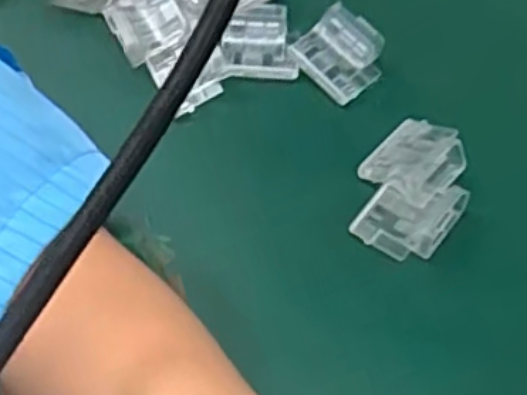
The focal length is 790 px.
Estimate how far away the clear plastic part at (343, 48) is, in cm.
27.5
